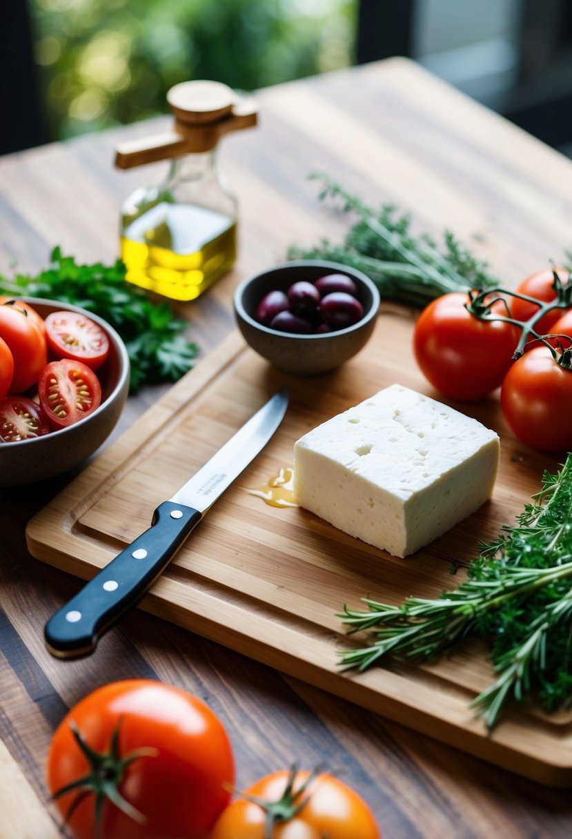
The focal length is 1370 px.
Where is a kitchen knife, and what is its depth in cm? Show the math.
Pixel: (158, 541)
Edge pixels: (52, 655), (286, 390)
Apparent size = √((286 - 52)² + (655 - 390)²) = 354 px
Physical size ≈ 18.8 cm
Depth = focal length × physical size / apparent size = 1370 × 18.8 / 354 = 72.8 cm
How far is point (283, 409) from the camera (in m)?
0.846
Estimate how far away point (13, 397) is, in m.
0.775
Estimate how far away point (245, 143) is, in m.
1.151
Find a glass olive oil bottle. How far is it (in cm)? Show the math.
Pixel: (186, 197)
Edge pixels: (166, 296), (206, 81)
Apparent size = √((206 - 166)² + (296 - 81)²) = 219 px
Physical size ≈ 15.2 cm
Depth = focal length × physical size / apparent size = 1370 × 15.2 / 219 = 95.1 cm
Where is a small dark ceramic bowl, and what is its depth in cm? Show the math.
Pixel: (304, 345)
Edge pixels: (234, 310), (373, 326)
Apparent size = √((373 - 234)² + (326 - 310)²) = 140 px
Physical size ≈ 8.8 cm
Depth = focal length × physical size / apparent size = 1370 × 8.8 / 140 = 86.1 cm
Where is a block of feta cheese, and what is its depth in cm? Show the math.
Pixel: (396, 470)
Edge pixels: (295, 478), (497, 459)
Apparent size = √((497 - 295)² + (478 - 459)²) = 203 px
Physical size ≈ 11.3 cm
Depth = focal length × physical size / apparent size = 1370 × 11.3 / 203 = 76.3 cm
